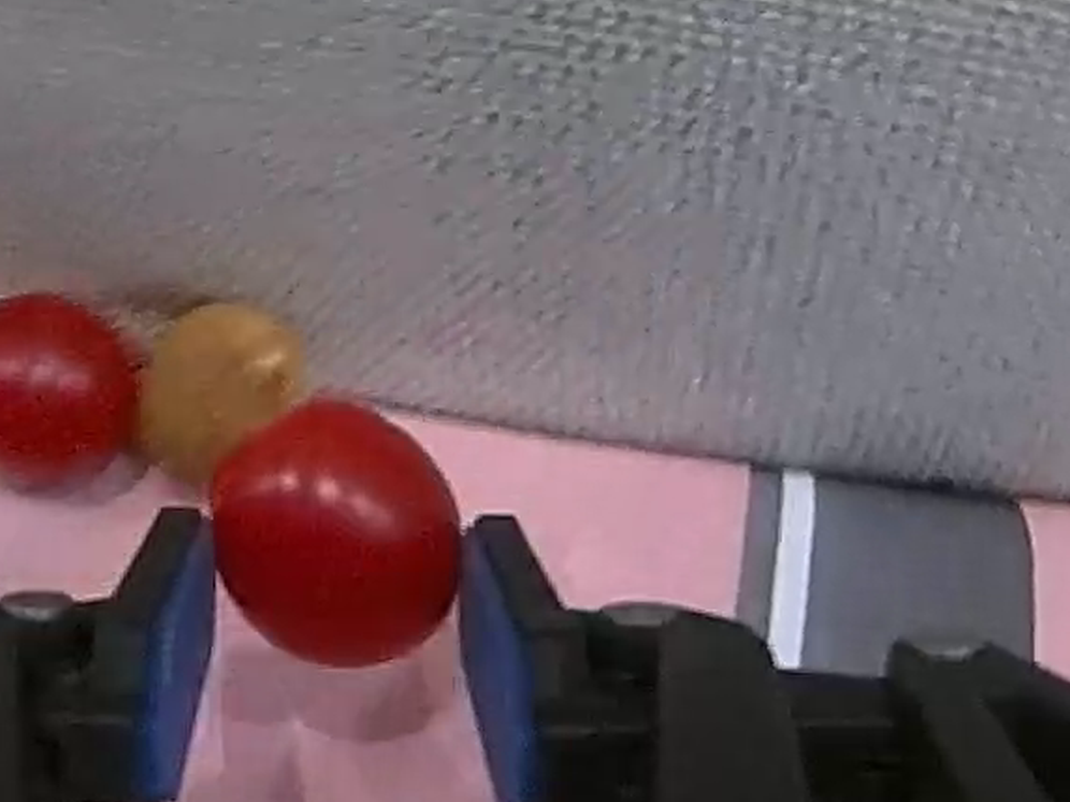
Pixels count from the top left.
Measured across, the small red tomato at 337,513 comes to 2.4 cm.
Seen from the camera, the small red tomato at 337,513 lies at a depth of 13.1 cm.
